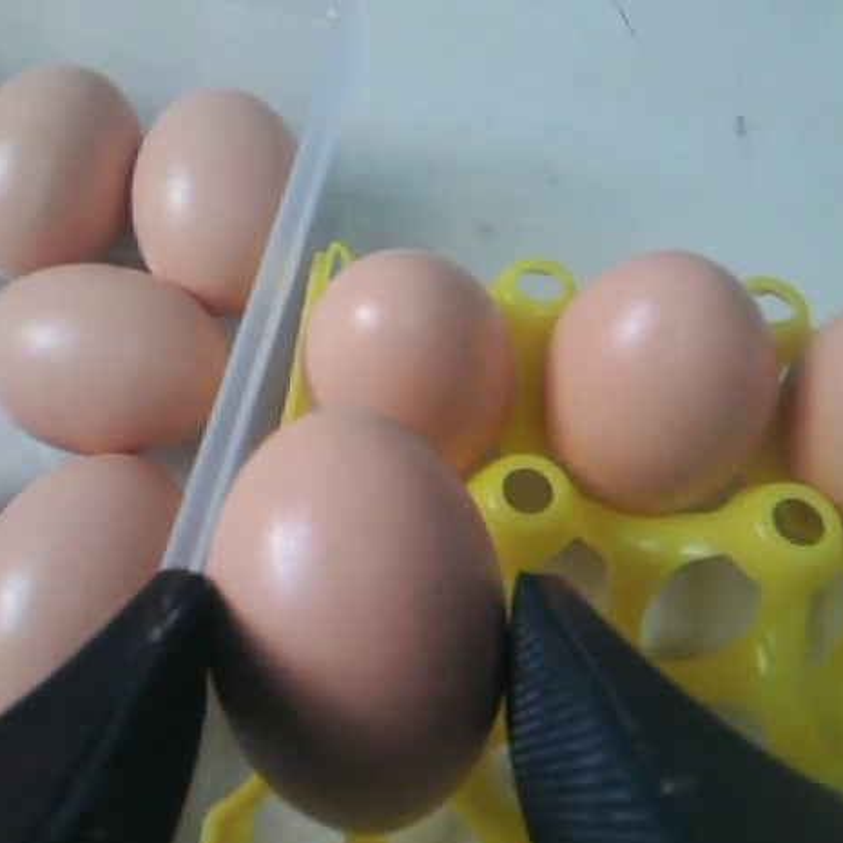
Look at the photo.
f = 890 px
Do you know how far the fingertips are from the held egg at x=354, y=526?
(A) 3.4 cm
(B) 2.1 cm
(B) 2.1 cm
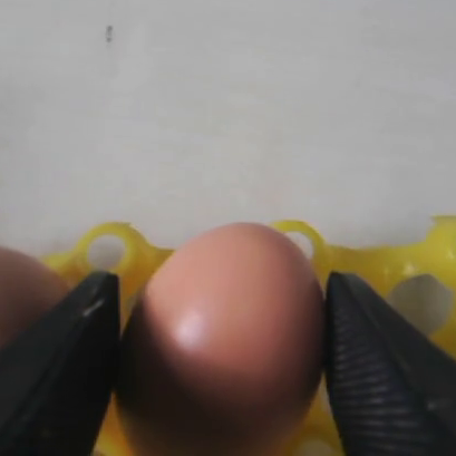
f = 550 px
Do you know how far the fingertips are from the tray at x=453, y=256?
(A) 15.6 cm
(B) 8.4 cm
(B) 8.4 cm
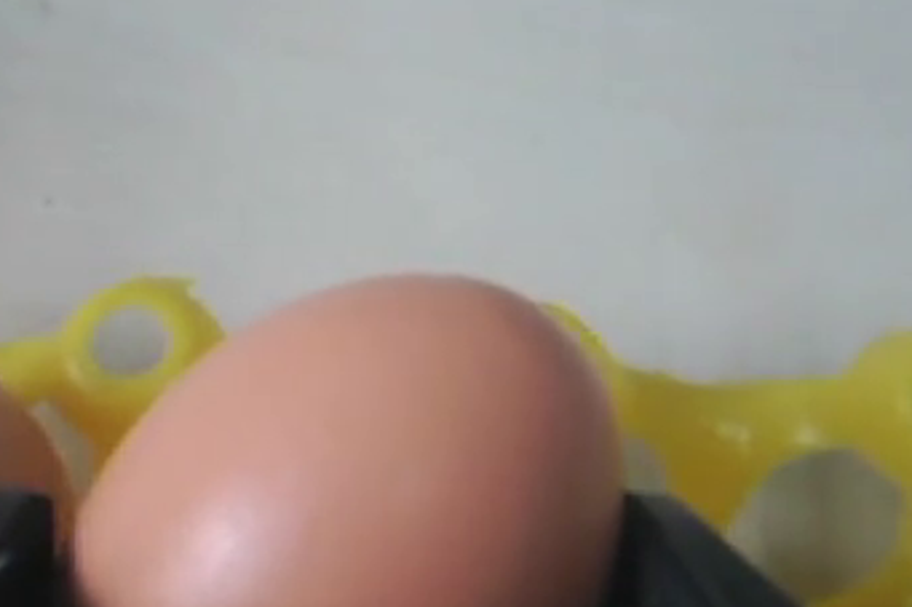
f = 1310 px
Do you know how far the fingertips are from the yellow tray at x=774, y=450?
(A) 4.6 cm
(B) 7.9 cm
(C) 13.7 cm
(B) 7.9 cm
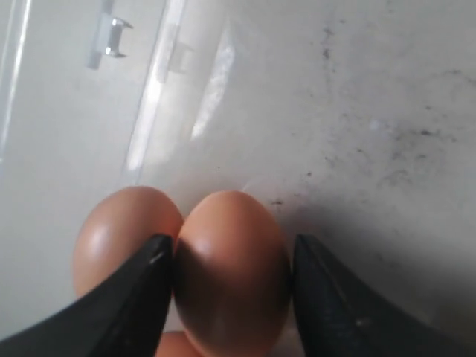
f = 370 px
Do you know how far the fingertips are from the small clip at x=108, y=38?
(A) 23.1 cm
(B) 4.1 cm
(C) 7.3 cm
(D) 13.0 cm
(D) 13.0 cm
